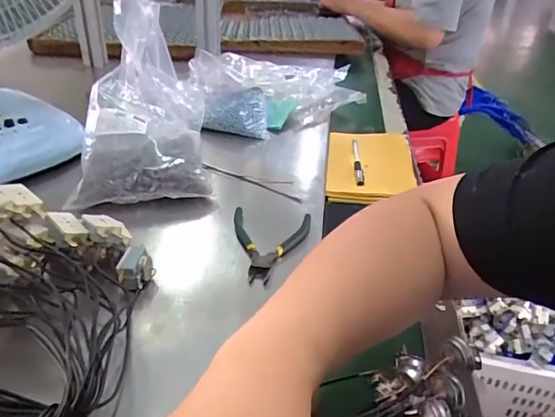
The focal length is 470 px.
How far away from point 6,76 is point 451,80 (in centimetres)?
131.3

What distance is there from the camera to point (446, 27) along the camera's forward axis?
1.376 m

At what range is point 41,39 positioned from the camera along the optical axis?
3.475ft

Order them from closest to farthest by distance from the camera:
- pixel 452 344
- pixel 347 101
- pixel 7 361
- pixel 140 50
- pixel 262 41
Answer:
pixel 452 344 < pixel 7 361 < pixel 140 50 < pixel 347 101 < pixel 262 41

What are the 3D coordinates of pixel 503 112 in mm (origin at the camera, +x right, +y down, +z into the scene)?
(1225, -517, 2558)

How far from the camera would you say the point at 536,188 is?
304 millimetres

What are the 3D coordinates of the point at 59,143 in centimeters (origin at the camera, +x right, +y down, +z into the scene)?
(-29.8, -9.0, 64.9)

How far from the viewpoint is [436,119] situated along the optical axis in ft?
4.936

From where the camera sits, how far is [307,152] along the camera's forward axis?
83.5 cm

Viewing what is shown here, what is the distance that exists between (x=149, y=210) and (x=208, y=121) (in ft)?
0.753

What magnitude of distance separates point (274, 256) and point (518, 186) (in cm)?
25.8

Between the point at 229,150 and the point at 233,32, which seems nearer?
the point at 229,150

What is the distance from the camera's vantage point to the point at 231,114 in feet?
2.519

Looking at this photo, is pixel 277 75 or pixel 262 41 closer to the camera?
pixel 277 75

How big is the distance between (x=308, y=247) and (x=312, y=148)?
34.1cm

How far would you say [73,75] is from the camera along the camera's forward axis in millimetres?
1088

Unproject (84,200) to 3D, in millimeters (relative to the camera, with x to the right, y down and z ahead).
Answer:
(-229, -9, 561)

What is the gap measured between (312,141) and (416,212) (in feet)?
1.621

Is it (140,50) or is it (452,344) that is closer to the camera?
(452,344)

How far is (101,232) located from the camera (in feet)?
1.477

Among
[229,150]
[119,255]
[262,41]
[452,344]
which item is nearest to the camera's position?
[452,344]

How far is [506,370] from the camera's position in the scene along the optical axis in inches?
39.93

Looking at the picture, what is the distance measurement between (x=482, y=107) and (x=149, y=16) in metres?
2.094
